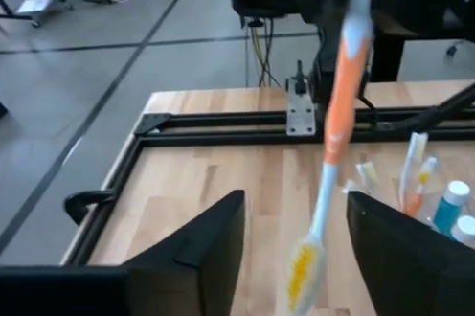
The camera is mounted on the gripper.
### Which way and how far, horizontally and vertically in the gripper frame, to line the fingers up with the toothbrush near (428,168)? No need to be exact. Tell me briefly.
Go 131 millimeters right and 54 millimeters down.

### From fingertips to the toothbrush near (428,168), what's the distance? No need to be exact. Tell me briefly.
My estimate: 210 millimeters.

